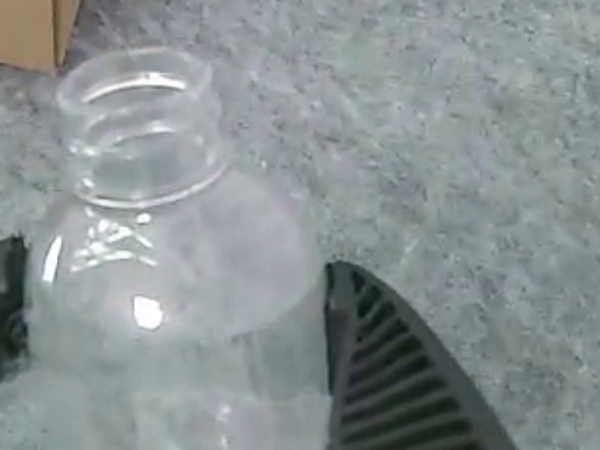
Query: Which is nearer in depth, the surface at x=358, y=336 or the surface at x=273, y=139?
Result: the surface at x=358, y=336
Query: distance from camera to the surface at x=38, y=431?
Result: ~22.2 cm
Query: how far the surface at x=306, y=10 from the surface at x=38, y=431
Result: ~15.0 cm
Query: What's the range from the camera to the surface at x=577, y=237?
Result: ~27.4 cm
Query: i need the depth for the surface at x=456, y=4
Result: ~29.5 cm
Query: The surface at x=368, y=54 — depth?
Result: ~28.1 cm
Query: Camera distance of the surface at x=306, y=10?
Result: ~28.2 cm
Query: If I drew a straight line from the surface at x=358, y=336 to the surface at x=577, y=237, how long would it be?
Result: ~17.2 cm
